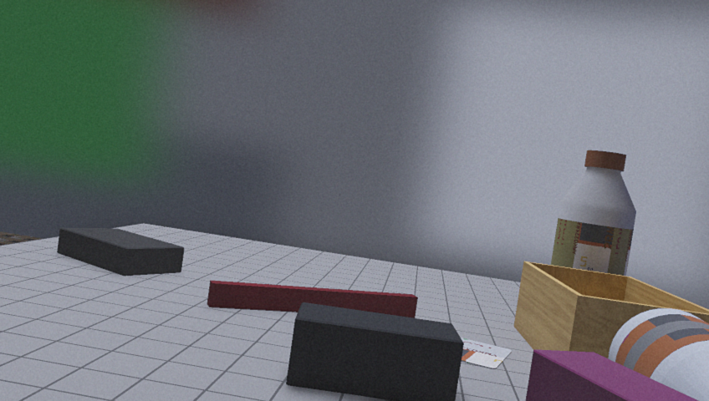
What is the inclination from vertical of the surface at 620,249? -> 0 deg
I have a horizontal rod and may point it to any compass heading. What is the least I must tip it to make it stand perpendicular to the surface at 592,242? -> 0 deg
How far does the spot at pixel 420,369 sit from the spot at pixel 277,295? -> 0.163 m
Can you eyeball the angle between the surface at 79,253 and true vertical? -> 0 deg
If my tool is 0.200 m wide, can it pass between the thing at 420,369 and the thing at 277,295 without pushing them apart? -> no
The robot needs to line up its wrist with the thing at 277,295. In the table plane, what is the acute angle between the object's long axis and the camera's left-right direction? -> 21 deg
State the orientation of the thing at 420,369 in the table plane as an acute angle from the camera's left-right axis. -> 0 deg
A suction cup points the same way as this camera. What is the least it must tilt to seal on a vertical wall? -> 3 deg
